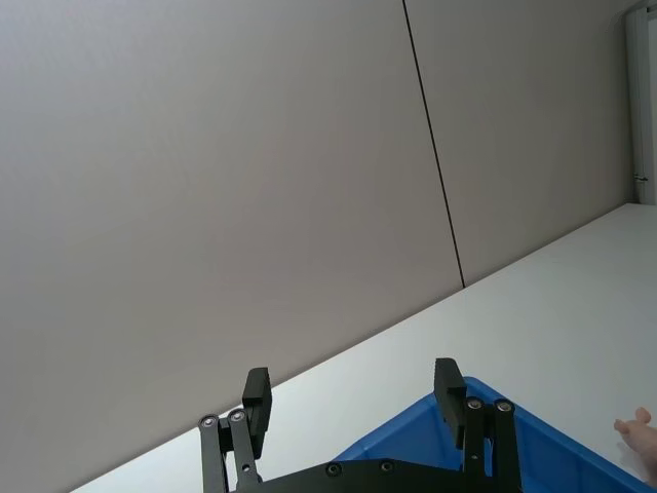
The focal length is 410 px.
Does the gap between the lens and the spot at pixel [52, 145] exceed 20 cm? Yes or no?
yes

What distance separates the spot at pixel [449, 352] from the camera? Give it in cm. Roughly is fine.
approx. 53 cm

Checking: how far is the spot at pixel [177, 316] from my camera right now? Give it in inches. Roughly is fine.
approx. 20 in

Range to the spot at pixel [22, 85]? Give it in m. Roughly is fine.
approx. 0.42 m

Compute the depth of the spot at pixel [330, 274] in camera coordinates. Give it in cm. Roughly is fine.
approx. 59 cm

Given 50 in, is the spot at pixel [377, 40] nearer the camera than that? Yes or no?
yes

